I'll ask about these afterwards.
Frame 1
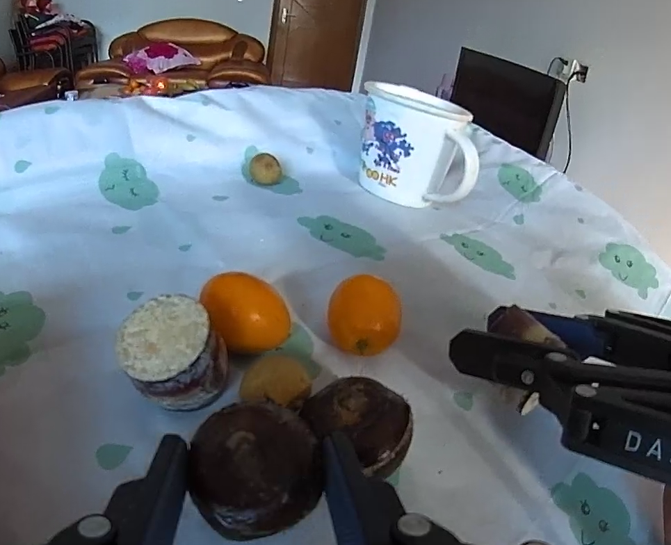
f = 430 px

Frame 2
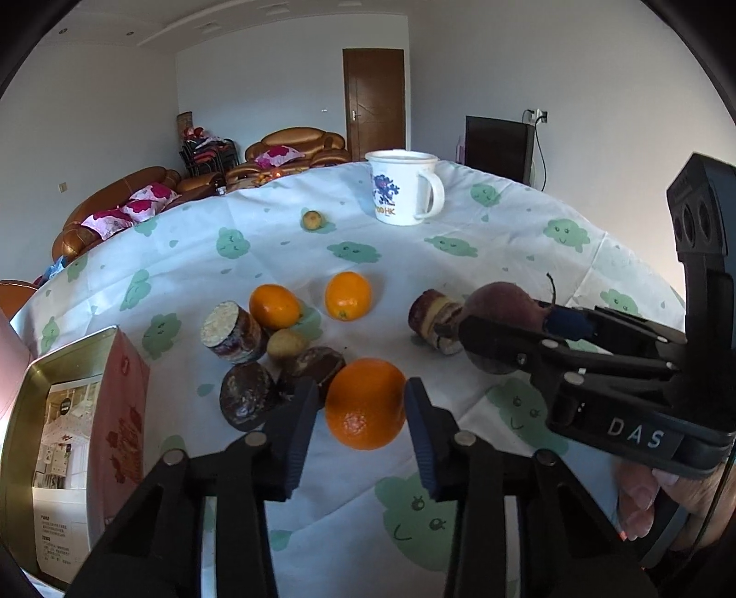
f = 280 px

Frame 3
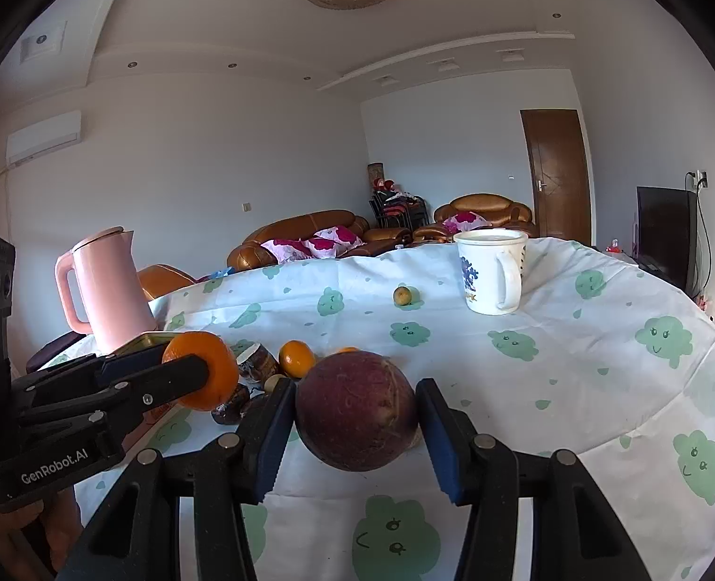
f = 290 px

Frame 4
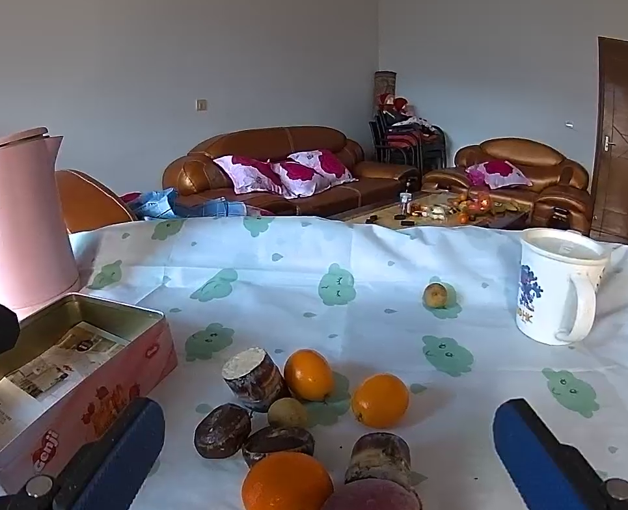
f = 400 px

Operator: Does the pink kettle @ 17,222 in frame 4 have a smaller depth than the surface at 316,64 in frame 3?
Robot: yes
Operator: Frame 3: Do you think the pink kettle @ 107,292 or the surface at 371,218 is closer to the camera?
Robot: the pink kettle @ 107,292
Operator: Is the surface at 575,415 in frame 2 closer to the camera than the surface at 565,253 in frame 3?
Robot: yes
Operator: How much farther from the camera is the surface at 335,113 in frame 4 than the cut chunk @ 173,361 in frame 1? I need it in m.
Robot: 3.962 m
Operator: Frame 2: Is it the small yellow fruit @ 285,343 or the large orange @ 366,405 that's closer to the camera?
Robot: the large orange
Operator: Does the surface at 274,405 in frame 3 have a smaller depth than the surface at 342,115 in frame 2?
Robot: yes
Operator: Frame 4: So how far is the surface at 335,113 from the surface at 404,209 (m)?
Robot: around 2.435 m
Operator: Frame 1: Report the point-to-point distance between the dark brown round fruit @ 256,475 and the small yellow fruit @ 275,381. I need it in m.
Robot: around 0.054 m
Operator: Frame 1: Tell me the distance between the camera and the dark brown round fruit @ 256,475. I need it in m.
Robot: around 0.099 m
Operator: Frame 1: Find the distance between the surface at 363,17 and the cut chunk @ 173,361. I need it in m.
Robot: around 4.509 m
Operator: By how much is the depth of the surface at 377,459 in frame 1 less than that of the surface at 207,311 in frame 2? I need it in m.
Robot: 0.109 m
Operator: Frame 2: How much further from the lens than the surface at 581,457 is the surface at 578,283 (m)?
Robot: around 0.134 m
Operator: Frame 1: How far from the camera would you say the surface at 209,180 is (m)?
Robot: around 0.335 m
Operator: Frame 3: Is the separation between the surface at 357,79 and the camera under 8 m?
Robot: yes
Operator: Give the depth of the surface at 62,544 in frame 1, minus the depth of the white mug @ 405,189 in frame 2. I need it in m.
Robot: -0.280 m
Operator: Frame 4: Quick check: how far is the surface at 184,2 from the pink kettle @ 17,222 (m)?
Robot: around 2.971 m
